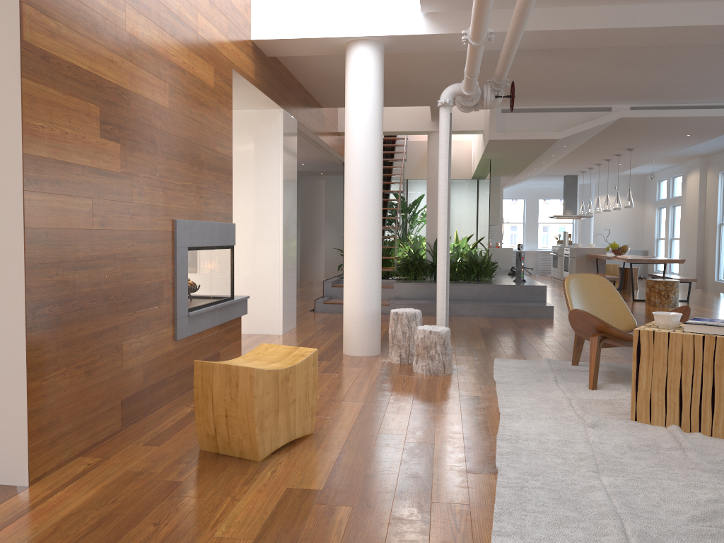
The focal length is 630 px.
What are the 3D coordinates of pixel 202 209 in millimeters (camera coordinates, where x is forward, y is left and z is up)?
(4213, 1071, 416)

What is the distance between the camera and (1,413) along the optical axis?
2.49 meters

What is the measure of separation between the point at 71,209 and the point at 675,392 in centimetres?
309

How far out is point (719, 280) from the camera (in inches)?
484

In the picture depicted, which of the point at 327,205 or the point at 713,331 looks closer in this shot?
the point at 713,331

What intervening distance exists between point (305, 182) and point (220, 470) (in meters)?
11.8

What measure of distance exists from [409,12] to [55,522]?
4.34 metres

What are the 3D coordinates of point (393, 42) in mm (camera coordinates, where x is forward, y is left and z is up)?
(5234, -263, 1909)

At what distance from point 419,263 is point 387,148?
410cm

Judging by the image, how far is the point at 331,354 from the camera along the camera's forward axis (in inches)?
210

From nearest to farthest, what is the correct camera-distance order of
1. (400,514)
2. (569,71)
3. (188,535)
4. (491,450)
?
(188,535)
(400,514)
(491,450)
(569,71)

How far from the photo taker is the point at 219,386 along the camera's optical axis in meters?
2.81

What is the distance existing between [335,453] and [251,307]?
3689mm

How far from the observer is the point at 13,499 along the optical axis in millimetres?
2365

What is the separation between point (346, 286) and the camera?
5321 millimetres

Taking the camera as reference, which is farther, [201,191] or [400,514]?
[201,191]

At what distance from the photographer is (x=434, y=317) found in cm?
788

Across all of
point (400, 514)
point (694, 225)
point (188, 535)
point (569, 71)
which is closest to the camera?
point (188, 535)

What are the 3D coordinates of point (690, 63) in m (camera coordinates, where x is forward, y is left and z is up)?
(6.06, -3.18, 2.01)

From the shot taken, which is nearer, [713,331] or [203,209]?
[713,331]

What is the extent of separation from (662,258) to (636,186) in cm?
717

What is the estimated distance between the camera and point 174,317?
3804 millimetres

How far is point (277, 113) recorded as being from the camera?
628cm
